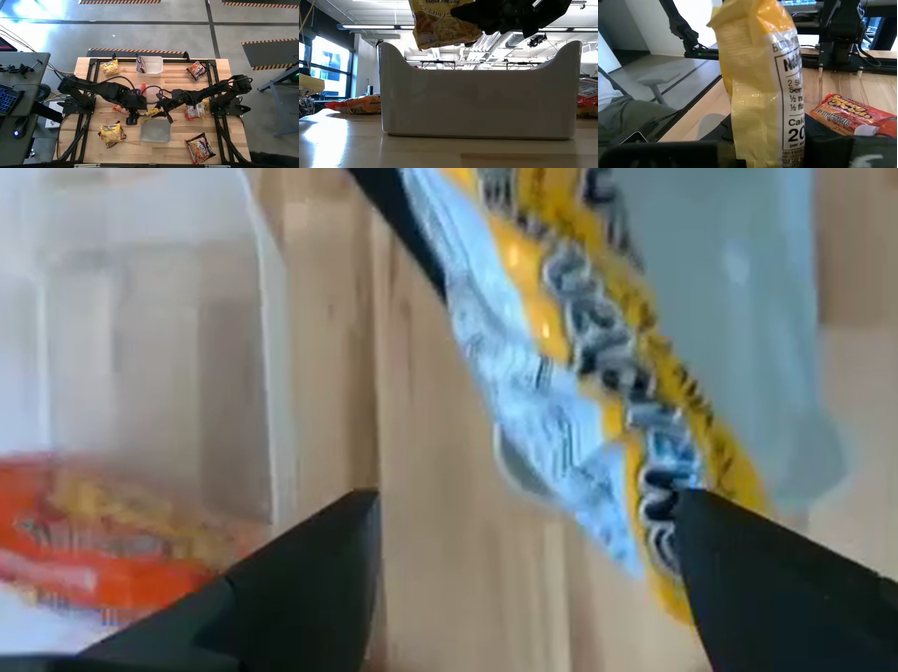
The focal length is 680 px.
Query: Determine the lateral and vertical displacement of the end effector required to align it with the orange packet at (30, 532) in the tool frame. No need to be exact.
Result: 16 centimeters to the left and 6 centimeters down in the end effector's frame.
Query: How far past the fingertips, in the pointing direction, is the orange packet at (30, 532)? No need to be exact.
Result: It's 10 centimeters.
